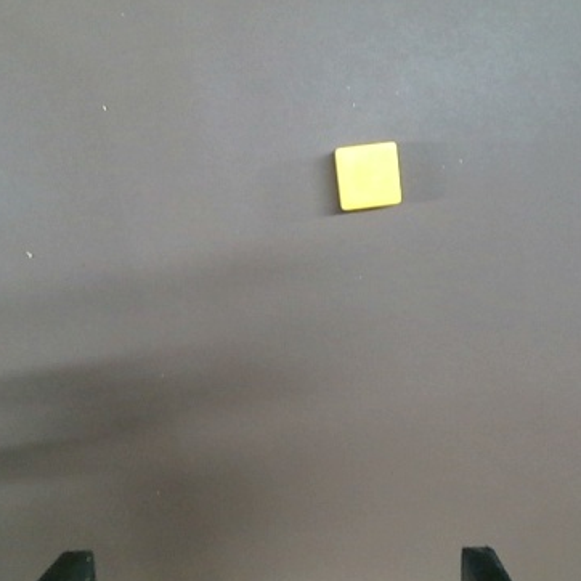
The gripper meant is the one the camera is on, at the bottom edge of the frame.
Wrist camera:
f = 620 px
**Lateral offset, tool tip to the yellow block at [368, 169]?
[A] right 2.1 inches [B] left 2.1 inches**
[A] right 2.1 inches

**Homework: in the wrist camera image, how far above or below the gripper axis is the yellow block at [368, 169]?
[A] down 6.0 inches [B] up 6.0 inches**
[B] up 6.0 inches

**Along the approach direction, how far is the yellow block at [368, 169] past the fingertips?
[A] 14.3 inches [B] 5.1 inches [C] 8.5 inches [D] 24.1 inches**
[A] 14.3 inches

